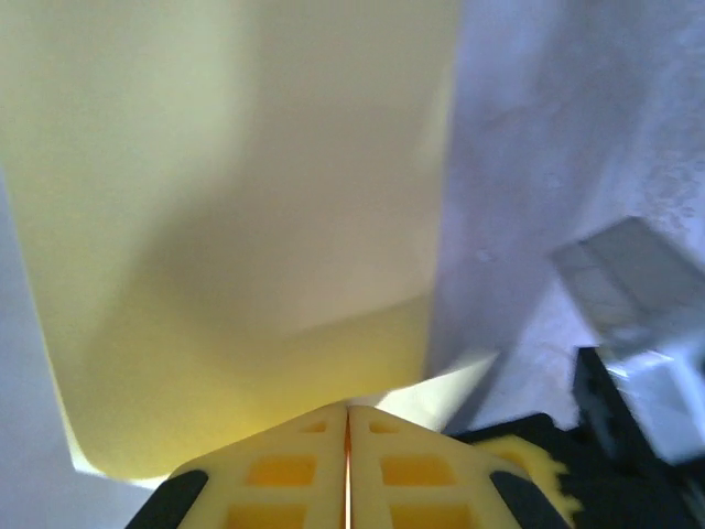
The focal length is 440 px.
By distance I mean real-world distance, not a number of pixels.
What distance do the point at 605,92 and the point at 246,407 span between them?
197mm

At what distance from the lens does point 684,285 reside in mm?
82

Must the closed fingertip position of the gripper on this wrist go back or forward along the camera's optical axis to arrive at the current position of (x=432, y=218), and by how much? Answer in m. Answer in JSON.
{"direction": "forward", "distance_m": 0.033}

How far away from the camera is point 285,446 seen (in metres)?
0.07

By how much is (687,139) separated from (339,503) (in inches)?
14.46

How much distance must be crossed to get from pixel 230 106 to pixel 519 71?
10.4 cm

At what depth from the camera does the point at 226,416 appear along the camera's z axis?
0.311 ft

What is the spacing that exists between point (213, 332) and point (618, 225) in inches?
3.82

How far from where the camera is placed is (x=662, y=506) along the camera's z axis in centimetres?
10.8

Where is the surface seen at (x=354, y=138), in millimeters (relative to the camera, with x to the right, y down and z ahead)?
(2, -30, 100)

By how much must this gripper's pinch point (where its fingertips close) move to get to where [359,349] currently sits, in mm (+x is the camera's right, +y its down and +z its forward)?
(3, -12, 26)

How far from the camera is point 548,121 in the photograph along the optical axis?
0.525ft

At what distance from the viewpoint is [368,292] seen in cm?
11.6

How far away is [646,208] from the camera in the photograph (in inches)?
10.81

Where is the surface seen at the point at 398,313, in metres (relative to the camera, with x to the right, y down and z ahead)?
(0.015, 0.013, 0.127)

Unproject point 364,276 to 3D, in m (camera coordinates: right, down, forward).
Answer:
(0.005, 0.002, 0.113)

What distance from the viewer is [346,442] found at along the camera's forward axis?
75 mm

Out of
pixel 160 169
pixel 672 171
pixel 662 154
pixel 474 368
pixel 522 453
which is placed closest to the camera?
pixel 160 169

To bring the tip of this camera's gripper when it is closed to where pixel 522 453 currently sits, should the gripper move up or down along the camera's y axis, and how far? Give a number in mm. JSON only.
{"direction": "down", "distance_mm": 23}

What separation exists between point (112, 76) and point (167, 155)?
0.01 metres

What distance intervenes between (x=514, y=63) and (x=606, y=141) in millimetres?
97

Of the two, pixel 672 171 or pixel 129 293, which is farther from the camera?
pixel 672 171

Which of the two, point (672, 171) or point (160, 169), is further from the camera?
point (672, 171)

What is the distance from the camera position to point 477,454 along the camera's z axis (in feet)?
0.23

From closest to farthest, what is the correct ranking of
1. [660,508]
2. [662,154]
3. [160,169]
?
[160,169], [660,508], [662,154]

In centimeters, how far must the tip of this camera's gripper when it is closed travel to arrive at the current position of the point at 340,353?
2.4

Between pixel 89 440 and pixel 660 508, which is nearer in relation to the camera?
pixel 89 440
